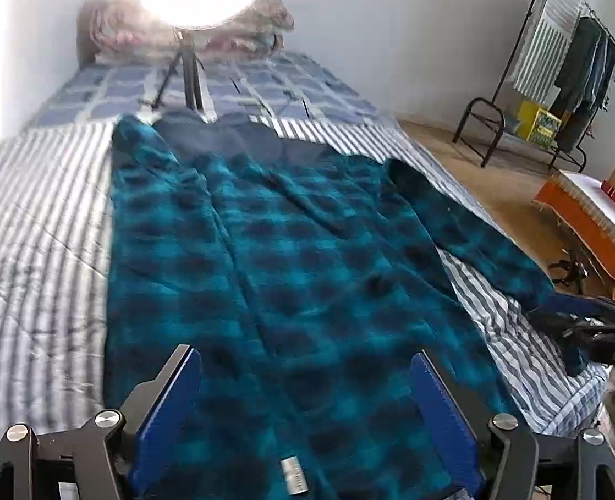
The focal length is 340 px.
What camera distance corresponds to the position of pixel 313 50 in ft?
5.187

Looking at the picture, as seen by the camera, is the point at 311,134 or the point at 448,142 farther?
the point at 448,142

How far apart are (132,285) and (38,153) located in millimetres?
424

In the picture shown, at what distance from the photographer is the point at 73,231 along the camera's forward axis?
0.345 m

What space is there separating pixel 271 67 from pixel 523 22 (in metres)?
1.981

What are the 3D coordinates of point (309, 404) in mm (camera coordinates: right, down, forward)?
(2, 127, 261)

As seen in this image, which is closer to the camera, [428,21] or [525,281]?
[525,281]

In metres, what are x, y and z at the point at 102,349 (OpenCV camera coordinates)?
(-0.185, 0.088, 0.256)

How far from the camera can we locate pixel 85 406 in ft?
0.706

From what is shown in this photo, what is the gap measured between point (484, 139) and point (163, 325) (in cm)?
257.6

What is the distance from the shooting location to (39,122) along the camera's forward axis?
555 mm

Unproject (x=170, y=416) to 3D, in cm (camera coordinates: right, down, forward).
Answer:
(-3.9, 4.7, 8.2)

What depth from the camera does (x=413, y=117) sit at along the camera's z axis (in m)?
2.044

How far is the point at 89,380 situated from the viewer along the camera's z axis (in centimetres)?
23.2

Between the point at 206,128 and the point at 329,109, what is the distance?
42.8 centimetres

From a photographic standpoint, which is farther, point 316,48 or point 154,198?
point 316,48

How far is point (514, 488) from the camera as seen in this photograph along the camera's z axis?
4.9 cm

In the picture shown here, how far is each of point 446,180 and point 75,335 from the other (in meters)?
0.702

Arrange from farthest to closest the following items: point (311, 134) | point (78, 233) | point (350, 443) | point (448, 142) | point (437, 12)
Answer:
point (448, 142)
point (437, 12)
point (311, 134)
point (78, 233)
point (350, 443)

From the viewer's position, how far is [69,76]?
0.808 meters

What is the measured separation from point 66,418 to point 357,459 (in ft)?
0.794

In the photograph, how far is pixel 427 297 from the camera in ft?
1.247

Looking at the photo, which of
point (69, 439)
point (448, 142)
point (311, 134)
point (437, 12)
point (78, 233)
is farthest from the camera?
point (448, 142)
